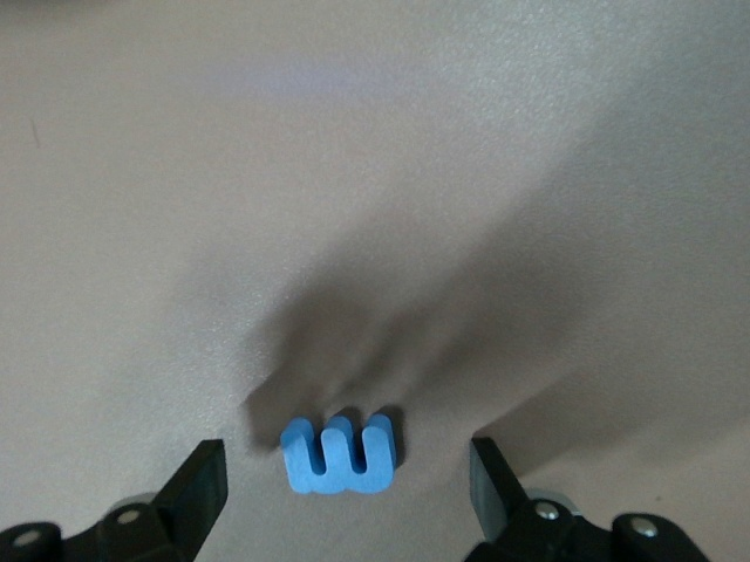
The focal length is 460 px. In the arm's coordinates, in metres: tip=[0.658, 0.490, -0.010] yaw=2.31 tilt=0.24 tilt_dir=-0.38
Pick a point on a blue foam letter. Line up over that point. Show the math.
Blue foam letter: pixel (340, 456)
Spot straight below the gripper: (348, 447)
Gap right in the picture ≈ 0.002 m
Gap up in the picture ≈ 0.008 m
Picture right, in the arm's axes = (cos(yaw), sin(yaw)) = (cos(2.31), sin(2.31)) = (-0.674, 0.739)
Picture up, in the arm's axes = (-sin(yaw), cos(yaw)) = (-0.739, -0.674)
Move = gap right * picture right + gap up * picture up = 0.002 * (-0.674, 0.739) + 0.008 * (-0.739, -0.674) = (-0.007, -0.004) m
New position = tip + move = (0.658, 0.490) + (-0.007, -0.004) = (0.651, 0.486) m
Distance to move = sqrt((-0.007)^2 + (-0.004)^2) = 0.008 m
Lined up to begin with (within 0.02 m)? 0.008 < 0.02, so yes
